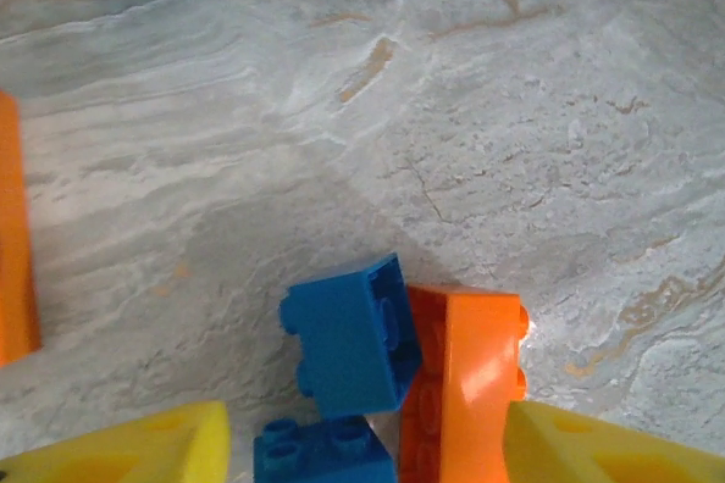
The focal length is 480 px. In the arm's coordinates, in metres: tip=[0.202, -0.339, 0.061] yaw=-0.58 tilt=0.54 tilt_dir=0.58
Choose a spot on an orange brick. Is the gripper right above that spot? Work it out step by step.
Orange brick: at (0, 305)
Going straight down, the gripper lands at: (353, 410)
Gap right in the picture ≈ -0.076 m
Gap up in the picture ≈ 0.023 m
Picture right, in the arm's axes = (cos(yaw), sin(yaw)) = (cos(-0.58), sin(-0.58)) = (0.836, -0.548)
Picture up, in the arm's axes = (-sin(yaw), cos(yaw)) = (0.548, 0.836)
Move = gap right · picture right + gap up · picture up = -0.076 · (0.836, -0.548) + 0.023 · (0.548, 0.836) = (-0.051, 0.061) m
New position = tip + move = (0.202, -0.339) + (-0.051, 0.061) = (0.151, -0.278) m
Distance to move = √((-0.051)² + 0.061²) = 0.080 m
Lined up (within 0.02 m)? 0.080 ≥ 0.02, so no
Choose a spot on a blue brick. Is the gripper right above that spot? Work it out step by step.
Blue brick: at (325, 482)
Going straight down, the gripper lands at: (353, 410)
Gap right in the picture ≈ -0.006 m
Gap up in the picture ≈ -0.016 m
Picture right, in the arm's axes = (cos(yaw), sin(yaw)) = (cos(-0.58), sin(-0.58)) = (0.836, -0.548)
Picture up, in the arm's axes = (-sin(yaw), cos(yaw)) = (0.548, 0.836)
Move = gap right · picture right + gap up · picture up = -0.006 · (0.836, -0.548) + (-0.016) · (0.548, 0.836) = (-0.014, -0.010) m
New position = tip + move = (0.202, -0.339) + (-0.014, -0.010) = (0.188, -0.349) m
Distance to move = √((-0.014)² + (-0.010)²) = 0.017 m
Lined up (within 0.02 m)? 0.017 < 0.02, so yes
